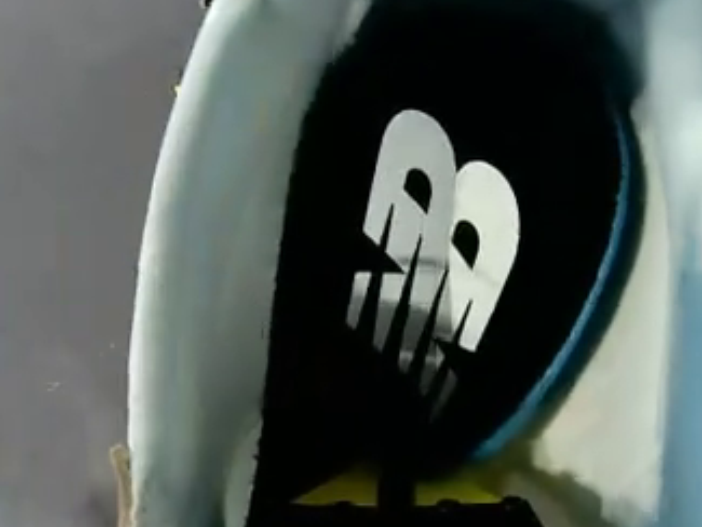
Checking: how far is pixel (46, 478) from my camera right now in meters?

0.152 m

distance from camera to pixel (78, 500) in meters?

0.149 m

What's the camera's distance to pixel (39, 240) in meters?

0.149 m

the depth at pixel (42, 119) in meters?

0.150 m

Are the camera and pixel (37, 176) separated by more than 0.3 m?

No

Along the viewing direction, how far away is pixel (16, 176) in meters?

0.152 m

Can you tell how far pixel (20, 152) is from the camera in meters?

0.151 m

